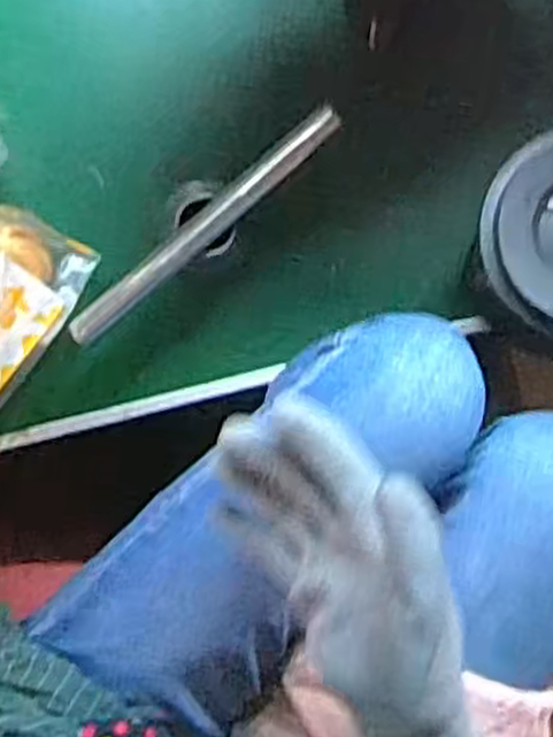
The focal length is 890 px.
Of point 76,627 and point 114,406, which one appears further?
point 114,406

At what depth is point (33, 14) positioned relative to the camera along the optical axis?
23.27 inches

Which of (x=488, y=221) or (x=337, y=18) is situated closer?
(x=488, y=221)

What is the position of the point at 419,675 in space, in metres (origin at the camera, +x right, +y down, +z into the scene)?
(0.061, 0.132, 0.384)

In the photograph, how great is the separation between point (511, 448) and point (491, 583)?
0.258ft

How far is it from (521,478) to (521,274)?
4.61 inches

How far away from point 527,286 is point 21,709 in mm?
386

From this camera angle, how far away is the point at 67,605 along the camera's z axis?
564mm

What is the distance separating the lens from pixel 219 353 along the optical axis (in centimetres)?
63.3

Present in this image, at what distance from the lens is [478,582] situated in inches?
20.18

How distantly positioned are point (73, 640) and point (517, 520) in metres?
0.279

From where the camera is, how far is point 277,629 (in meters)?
0.541

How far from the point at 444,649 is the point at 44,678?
0.270 meters

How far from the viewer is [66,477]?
0.840 meters

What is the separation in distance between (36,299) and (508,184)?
0.966 feet

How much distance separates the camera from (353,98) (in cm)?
60.0

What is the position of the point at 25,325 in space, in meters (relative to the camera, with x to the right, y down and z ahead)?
(-0.156, -0.027, 0.563)

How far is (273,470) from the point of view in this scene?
0.439 meters

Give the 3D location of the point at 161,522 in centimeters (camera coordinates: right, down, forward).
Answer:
(-6.9, 9.3, 53.9)

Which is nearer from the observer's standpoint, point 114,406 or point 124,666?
point 124,666

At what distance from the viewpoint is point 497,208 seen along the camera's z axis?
511mm
